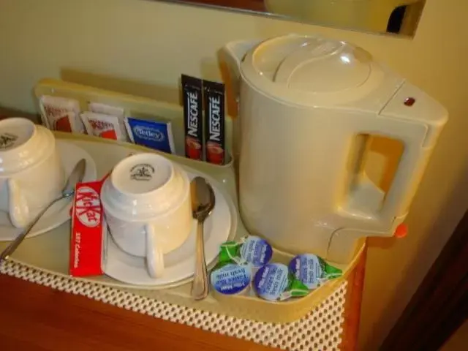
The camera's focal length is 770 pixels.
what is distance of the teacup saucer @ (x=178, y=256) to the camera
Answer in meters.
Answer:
Close to 0.727 m.
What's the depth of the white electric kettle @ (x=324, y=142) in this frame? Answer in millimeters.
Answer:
It's roughly 639 mm from the lens.
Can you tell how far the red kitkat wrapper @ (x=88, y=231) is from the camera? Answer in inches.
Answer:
Estimated at 28.4 in.
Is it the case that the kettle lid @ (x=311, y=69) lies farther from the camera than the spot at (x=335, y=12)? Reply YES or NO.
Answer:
NO
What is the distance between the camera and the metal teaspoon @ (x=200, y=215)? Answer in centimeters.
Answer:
Around 75.3 cm.
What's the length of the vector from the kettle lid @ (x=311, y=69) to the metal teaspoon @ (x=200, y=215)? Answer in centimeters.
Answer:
Around 19.1 cm, point to point.
